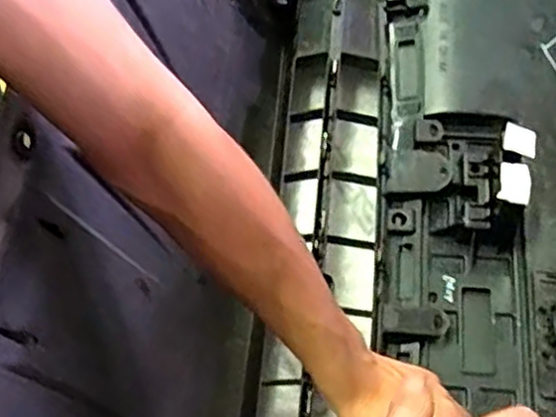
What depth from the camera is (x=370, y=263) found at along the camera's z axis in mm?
716

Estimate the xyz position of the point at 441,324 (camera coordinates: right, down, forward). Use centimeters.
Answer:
(15.7, 11.1, 65.7)

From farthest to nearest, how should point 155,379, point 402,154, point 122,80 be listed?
point 402,154
point 155,379
point 122,80

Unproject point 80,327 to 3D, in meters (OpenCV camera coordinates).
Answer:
(-0.134, 0.082, 0.484)

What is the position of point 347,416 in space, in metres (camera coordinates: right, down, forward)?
(0.054, 0.164, 0.538)

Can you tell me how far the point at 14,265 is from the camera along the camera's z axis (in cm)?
43.1

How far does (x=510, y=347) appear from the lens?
65.9 centimetres

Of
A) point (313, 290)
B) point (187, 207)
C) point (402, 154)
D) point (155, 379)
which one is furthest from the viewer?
point (402, 154)

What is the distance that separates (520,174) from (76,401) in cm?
44.5

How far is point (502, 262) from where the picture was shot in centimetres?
70.5

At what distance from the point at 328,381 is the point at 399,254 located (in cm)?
22.3

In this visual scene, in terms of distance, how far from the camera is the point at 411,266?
2.321ft

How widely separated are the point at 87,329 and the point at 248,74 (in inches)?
16.19

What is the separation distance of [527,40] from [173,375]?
21.75 inches

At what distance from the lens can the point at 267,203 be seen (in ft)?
1.52

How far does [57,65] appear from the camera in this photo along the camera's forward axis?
369mm

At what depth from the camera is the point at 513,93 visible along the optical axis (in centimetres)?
79.2

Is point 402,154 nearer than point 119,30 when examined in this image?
No

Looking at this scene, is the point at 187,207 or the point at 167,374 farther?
the point at 167,374

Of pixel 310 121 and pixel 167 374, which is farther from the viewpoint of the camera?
pixel 310 121

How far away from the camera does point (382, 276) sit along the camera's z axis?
66.8cm

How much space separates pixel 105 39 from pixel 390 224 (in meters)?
0.42

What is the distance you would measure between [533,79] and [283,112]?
29.4 cm
